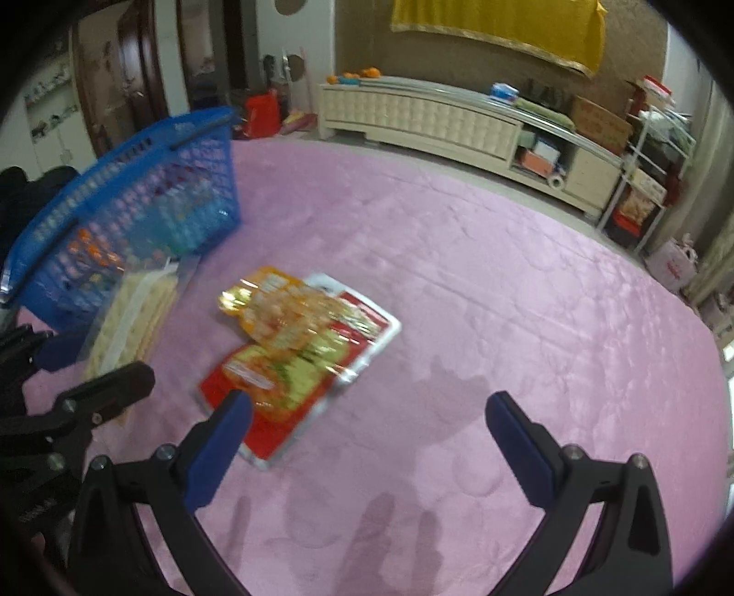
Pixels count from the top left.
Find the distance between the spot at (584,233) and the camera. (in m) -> Around 1.073 m
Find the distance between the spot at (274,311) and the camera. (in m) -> Around 0.213 m
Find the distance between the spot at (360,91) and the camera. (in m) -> Around 1.193 m
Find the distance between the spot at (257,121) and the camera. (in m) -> Around 1.496 m
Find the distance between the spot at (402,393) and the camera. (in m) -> Around 0.191 m
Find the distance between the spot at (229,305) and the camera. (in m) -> Around 0.214 m
